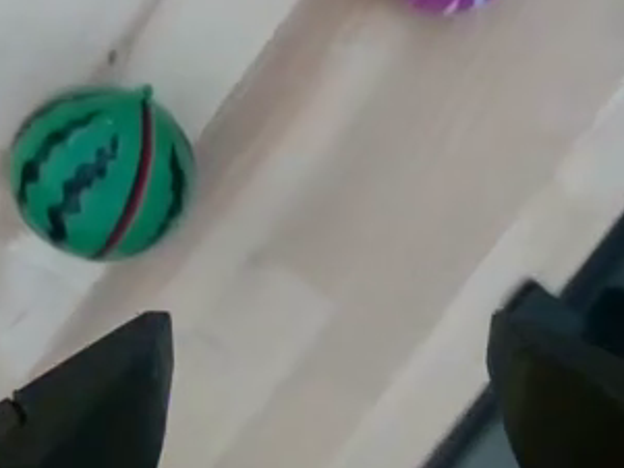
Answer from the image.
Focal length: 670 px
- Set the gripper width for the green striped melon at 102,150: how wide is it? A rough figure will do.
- 6 centimeters, roughly.
